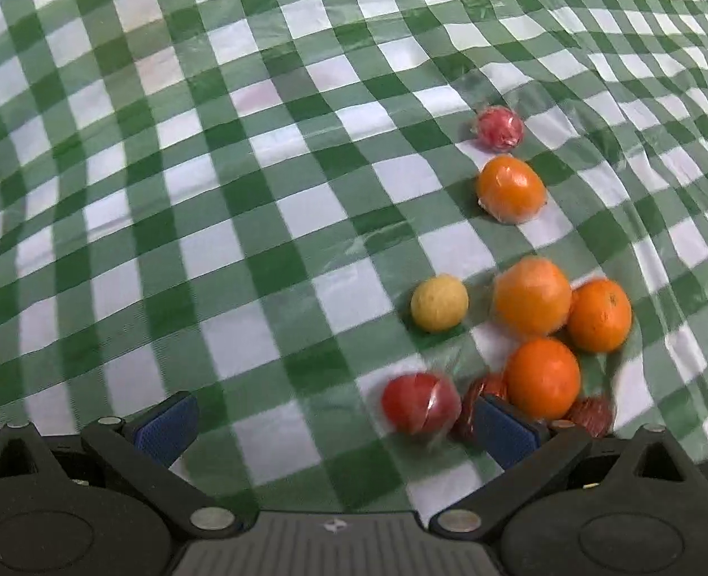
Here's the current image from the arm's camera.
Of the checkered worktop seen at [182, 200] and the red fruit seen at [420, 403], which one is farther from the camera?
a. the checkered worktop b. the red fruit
a
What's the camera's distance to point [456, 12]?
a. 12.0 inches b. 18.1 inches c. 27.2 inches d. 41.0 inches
a
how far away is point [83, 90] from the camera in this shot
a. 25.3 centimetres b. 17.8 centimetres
a
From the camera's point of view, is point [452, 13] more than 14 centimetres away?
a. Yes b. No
a
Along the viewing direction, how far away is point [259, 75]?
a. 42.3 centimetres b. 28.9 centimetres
b
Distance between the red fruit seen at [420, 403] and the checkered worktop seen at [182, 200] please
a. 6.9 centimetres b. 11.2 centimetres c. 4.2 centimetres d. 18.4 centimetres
d
